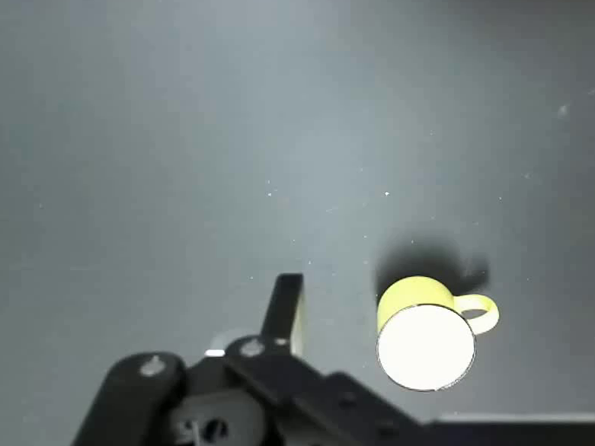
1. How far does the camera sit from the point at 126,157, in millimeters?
588mm
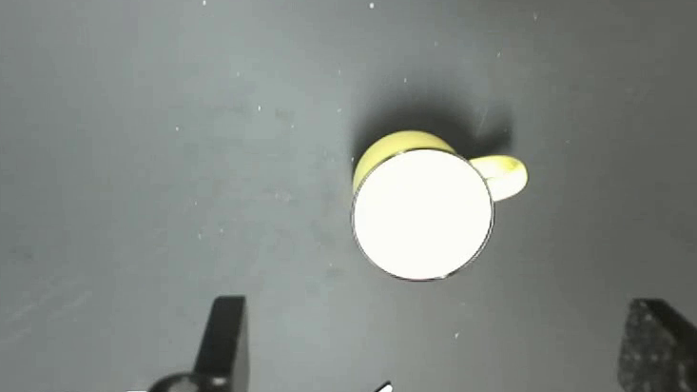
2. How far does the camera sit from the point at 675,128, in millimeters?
557mm
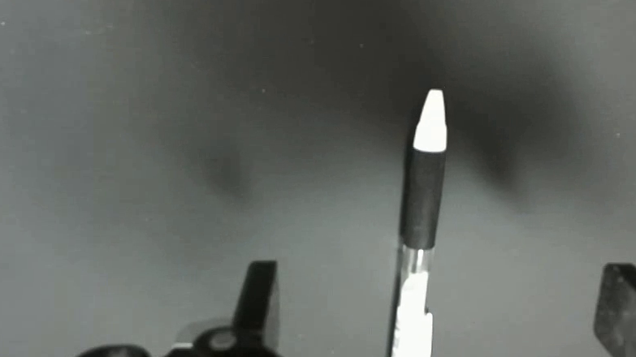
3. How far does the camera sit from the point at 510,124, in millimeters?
202mm
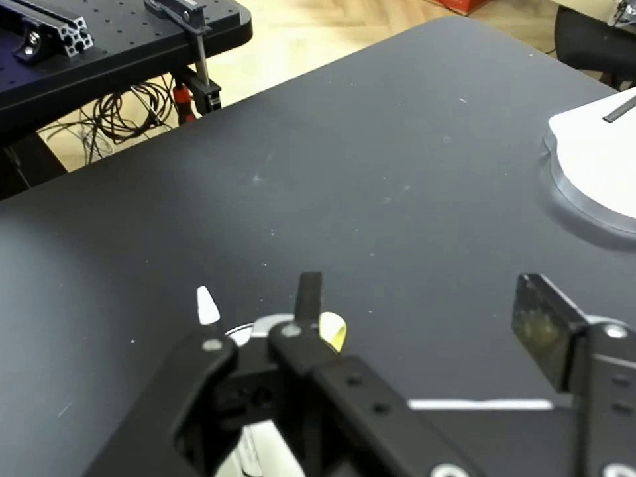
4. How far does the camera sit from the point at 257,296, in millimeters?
395mm
